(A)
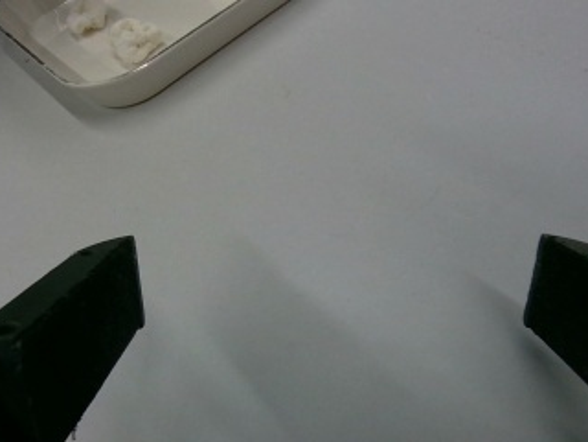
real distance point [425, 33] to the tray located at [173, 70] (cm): 11
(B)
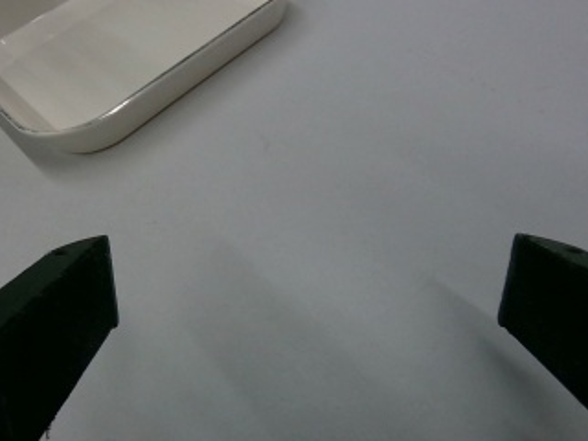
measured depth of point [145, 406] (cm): 10
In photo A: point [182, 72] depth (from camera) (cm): 19
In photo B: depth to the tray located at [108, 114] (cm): 15
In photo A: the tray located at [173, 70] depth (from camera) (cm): 18
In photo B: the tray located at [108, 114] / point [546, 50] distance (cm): 18
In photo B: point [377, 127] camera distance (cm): 15
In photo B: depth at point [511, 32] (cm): 18
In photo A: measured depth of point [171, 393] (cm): 11
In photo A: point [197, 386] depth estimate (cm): 11
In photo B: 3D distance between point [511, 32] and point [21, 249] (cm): 22
